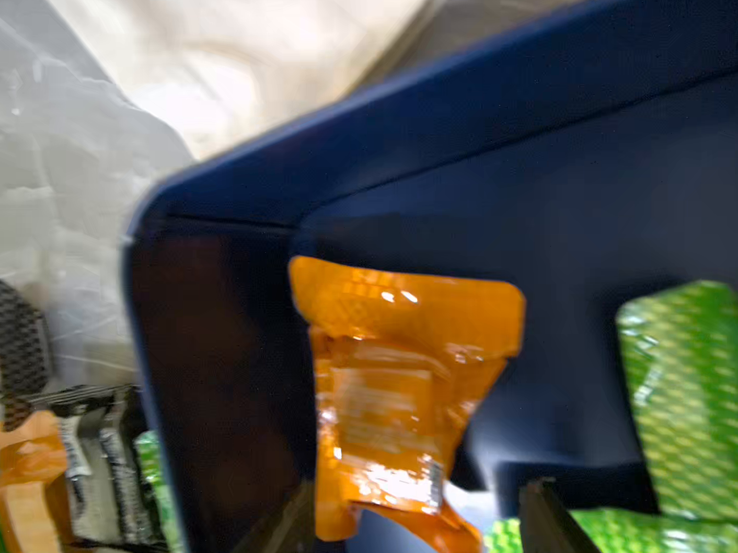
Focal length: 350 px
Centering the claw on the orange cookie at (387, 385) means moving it one centimetre left and two centimetres up.
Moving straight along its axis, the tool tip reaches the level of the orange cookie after two centimetres.
